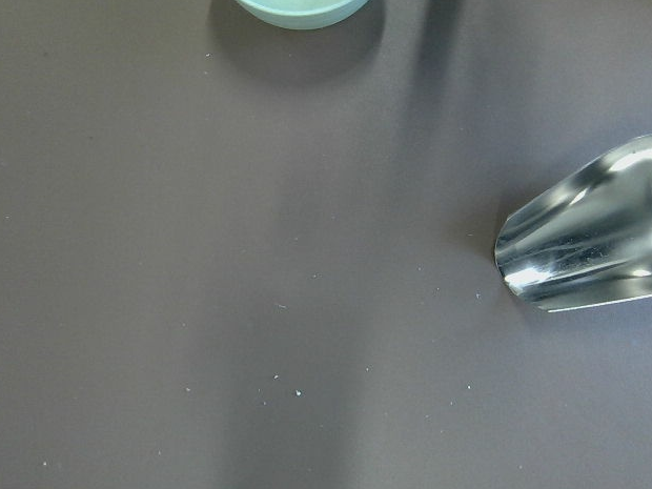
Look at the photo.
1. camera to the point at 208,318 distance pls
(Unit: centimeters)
35.3
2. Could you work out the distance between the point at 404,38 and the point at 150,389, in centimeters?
31.8
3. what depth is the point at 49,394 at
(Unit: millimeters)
356
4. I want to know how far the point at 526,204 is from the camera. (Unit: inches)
13.5
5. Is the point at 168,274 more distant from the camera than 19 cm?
yes
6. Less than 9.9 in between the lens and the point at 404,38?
no
